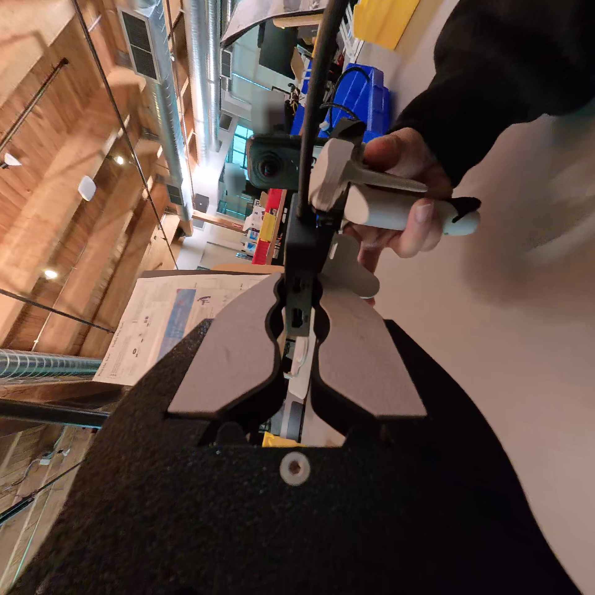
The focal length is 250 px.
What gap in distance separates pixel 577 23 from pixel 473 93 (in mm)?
50

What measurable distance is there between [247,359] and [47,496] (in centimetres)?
725.8

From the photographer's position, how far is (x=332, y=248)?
0.195 metres

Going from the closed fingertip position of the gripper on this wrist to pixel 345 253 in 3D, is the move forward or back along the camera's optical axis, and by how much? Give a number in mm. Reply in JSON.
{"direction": "forward", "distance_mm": 54}

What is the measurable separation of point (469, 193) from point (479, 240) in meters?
0.060

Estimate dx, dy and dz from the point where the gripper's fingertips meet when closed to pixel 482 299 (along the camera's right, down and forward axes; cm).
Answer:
(16.0, 1.2, 7.3)

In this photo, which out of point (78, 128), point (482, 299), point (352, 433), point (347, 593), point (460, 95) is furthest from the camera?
point (78, 128)

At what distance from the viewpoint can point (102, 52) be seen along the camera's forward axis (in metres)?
3.364

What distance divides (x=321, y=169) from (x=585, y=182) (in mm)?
185

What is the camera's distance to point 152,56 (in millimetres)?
3033

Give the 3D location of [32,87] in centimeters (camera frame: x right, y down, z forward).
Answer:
(-274.8, -217.0, 258.5)

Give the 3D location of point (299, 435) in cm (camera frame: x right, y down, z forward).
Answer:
(0.4, 30.7, 55.3)

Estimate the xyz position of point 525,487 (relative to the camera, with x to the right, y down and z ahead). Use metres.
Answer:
(0.143, 0.119, 0.156)

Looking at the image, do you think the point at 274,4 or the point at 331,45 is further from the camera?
the point at 274,4

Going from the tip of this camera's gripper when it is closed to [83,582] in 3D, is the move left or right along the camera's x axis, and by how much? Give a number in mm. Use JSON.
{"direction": "left", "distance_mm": 31}

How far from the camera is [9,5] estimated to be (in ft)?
6.911

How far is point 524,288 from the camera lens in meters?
0.185

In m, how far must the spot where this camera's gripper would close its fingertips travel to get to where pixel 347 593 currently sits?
0.120

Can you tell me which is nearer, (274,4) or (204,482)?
(204,482)

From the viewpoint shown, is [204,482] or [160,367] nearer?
[204,482]

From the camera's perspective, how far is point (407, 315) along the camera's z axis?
30.3cm

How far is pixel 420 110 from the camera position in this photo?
0.196 metres

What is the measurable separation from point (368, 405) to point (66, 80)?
475.3 centimetres

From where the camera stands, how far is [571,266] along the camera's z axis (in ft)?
0.531

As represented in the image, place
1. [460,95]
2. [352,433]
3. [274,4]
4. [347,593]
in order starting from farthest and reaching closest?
[274,4] > [460,95] > [352,433] > [347,593]

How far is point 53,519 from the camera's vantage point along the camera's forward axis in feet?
15.326

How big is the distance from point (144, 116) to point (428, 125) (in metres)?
6.170
